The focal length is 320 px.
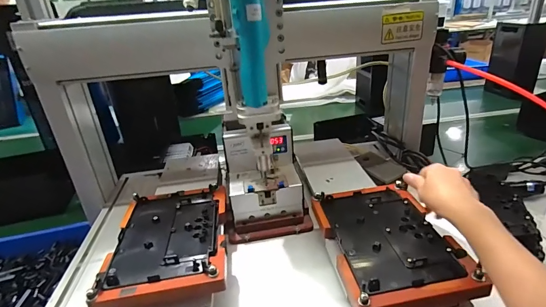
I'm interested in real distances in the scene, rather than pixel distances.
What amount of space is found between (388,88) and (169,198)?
532 mm

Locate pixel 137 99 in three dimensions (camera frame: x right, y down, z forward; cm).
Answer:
(-50.1, -20.1, 121.8)

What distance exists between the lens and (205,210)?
520mm

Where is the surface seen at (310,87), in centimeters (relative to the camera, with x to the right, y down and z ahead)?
(20.2, -35.2, 169.1)

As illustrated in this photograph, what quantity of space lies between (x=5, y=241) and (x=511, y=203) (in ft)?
3.507

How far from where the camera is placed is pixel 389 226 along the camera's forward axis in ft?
1.481

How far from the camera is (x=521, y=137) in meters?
1.166

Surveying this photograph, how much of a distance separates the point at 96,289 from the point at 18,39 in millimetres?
400

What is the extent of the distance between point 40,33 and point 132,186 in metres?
0.345

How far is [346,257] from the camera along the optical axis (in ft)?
1.320

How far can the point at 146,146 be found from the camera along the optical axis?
1313 mm

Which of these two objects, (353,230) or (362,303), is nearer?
(362,303)

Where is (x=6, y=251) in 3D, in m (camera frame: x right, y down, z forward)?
(-0.585, 0.216, 0.739)

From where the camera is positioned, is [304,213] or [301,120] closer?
[304,213]

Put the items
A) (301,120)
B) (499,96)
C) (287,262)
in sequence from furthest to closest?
(301,120) → (499,96) → (287,262)

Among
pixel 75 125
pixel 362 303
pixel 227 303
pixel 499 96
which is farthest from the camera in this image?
pixel 499 96

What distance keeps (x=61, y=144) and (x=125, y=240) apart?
0.250 metres

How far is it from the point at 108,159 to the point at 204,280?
45.3 cm

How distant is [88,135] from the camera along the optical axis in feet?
2.127

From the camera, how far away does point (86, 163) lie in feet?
2.117

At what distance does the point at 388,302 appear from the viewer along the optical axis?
0.347m

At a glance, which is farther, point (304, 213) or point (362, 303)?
point (304, 213)

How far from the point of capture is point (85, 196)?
0.656m
